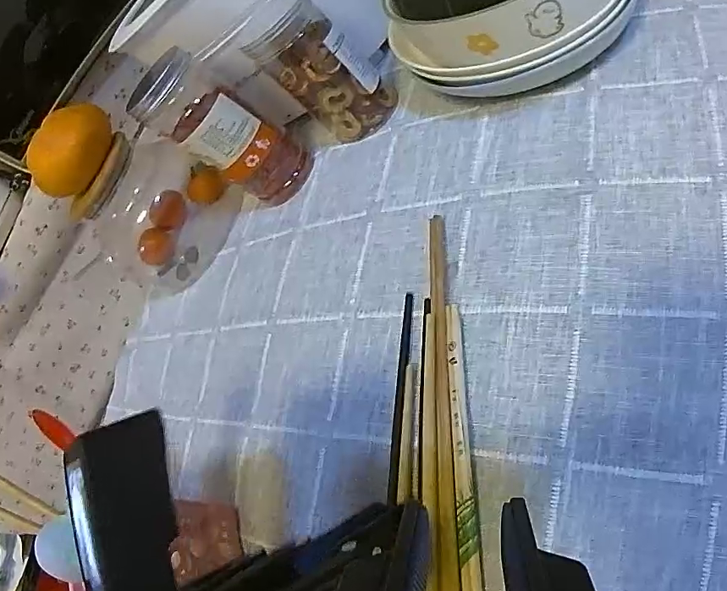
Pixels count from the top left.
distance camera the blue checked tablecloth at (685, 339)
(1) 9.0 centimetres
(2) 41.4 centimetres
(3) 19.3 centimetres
(3)
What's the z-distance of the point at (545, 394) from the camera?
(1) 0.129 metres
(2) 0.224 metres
(2)
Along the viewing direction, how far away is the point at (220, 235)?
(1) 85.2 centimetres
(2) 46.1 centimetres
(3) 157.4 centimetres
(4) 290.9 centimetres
(2)
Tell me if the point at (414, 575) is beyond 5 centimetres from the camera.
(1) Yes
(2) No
(1)
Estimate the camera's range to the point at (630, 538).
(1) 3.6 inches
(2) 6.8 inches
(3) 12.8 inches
(2)
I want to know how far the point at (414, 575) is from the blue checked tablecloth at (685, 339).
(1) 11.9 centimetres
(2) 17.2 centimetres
(2)
